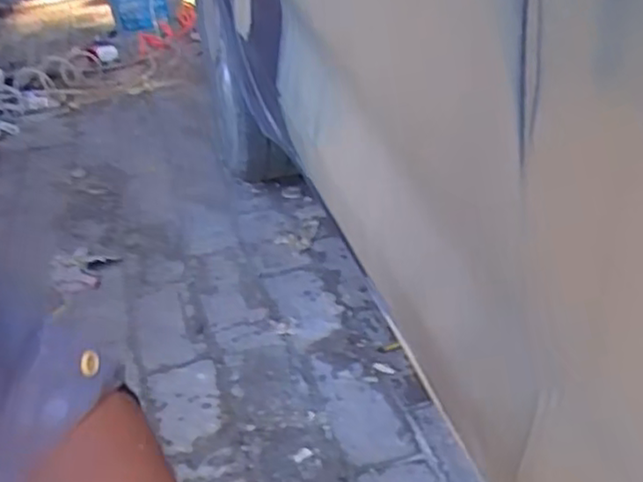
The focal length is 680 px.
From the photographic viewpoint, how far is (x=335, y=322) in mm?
1107

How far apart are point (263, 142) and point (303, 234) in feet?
0.696

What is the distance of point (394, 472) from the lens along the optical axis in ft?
2.836

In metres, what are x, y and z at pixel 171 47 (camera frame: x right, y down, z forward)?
(-0.468, -0.603, 2.145)

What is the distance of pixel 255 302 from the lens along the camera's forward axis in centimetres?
115.2

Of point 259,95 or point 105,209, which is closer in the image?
point 259,95

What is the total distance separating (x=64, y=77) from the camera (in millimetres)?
1935

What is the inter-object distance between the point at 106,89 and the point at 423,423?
1375mm

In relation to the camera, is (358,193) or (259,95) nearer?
(358,193)

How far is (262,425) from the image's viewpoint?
936 mm

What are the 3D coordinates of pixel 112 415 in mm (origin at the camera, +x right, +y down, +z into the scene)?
(-102, 86, 341)

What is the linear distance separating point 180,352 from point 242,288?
0.558 feet

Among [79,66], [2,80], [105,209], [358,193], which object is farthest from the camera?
[79,66]

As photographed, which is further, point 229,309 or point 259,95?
point 229,309

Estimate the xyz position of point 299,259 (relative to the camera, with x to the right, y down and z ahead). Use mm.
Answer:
(-40, 33, 1254)

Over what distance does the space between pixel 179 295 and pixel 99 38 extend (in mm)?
1339

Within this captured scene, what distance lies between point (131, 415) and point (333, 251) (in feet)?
3.010

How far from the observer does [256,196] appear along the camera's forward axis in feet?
4.674

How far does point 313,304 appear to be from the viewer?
3.750ft

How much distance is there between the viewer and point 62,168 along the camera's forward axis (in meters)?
1.571

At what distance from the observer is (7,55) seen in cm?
206.2

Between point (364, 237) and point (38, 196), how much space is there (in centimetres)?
109.4

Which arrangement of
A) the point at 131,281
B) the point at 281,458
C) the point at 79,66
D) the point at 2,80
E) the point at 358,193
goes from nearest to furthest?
the point at 358,193
the point at 281,458
the point at 131,281
the point at 2,80
the point at 79,66
